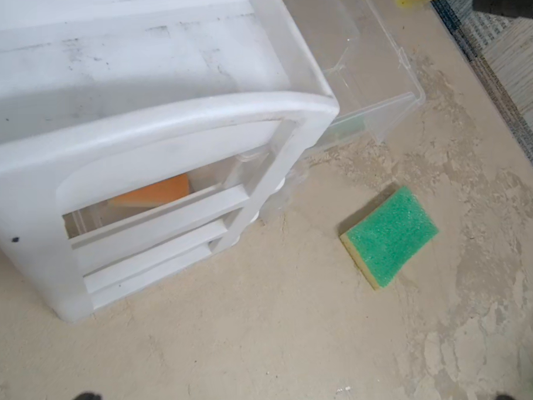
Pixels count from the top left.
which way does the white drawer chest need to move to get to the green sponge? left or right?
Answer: right
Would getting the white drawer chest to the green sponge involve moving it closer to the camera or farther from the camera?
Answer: farther
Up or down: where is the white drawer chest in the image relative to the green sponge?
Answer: up
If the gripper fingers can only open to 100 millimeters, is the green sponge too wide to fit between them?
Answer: nope
